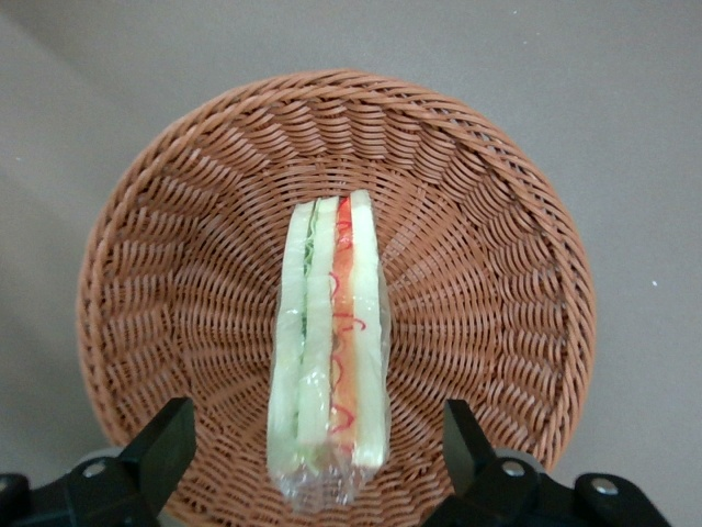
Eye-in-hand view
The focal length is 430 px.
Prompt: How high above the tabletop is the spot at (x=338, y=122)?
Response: Its height is 3.5 cm.

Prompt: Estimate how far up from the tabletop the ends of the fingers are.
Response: I'd estimate 13.0 cm.

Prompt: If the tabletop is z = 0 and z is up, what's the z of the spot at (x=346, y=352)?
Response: Its height is 10.6 cm.

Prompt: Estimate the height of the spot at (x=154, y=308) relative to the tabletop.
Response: Its height is 1.9 cm.

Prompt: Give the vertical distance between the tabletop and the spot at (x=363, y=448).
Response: Its height is 12.7 cm.

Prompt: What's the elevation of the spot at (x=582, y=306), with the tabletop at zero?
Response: It's 5.6 cm up.

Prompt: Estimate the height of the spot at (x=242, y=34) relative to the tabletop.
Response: Its height is 0.0 cm.

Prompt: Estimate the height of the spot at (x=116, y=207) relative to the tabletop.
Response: It's 5.2 cm up.

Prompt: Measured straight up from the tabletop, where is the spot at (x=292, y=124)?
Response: It's 3.5 cm up.

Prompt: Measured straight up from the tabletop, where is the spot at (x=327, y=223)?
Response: It's 5.5 cm up.

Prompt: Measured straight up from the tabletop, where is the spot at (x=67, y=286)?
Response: Its height is 0.0 cm.

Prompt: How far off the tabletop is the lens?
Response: It's 28.4 cm up.

